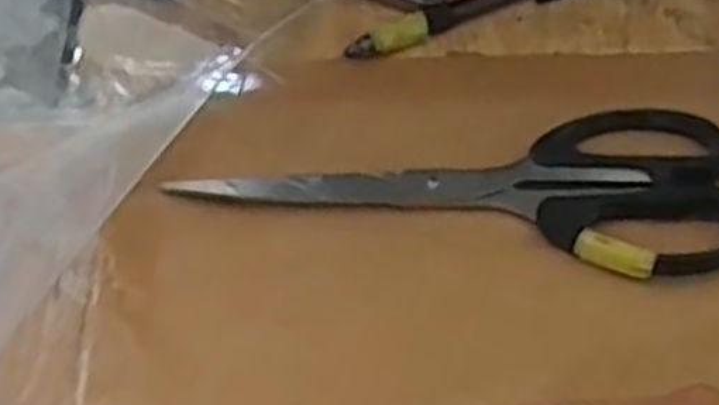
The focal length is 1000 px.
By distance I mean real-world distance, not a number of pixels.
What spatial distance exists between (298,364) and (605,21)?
0.20 metres

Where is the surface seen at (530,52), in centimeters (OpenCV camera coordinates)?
(6.8, -6.0, 39.6)

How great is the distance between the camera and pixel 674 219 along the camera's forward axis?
1.084 feet

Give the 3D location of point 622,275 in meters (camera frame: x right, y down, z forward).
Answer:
(0.086, 0.024, 0.322)

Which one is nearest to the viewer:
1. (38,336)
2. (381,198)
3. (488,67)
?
(38,336)

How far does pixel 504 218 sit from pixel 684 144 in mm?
74

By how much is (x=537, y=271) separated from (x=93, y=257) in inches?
5.83

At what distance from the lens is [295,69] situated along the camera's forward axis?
391 mm

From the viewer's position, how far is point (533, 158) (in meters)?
0.36

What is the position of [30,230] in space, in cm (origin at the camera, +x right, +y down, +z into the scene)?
(-11.0, 0.9, 33.9)

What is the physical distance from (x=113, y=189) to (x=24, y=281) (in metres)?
0.04

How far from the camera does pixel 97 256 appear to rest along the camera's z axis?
1.104 feet

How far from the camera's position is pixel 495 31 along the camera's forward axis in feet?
1.33

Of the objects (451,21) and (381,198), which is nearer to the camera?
(381,198)

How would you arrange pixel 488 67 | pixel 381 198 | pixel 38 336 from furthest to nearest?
pixel 488 67
pixel 381 198
pixel 38 336

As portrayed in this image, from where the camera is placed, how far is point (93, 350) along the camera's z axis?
1.032 ft

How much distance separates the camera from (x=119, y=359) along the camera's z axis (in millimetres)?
314

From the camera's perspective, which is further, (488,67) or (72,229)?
(488,67)

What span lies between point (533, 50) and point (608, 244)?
107 mm

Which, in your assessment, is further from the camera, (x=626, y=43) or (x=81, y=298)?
(x=626, y=43)

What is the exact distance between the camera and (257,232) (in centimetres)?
35.0

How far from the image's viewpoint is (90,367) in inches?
12.23

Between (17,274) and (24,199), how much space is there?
2.9 centimetres
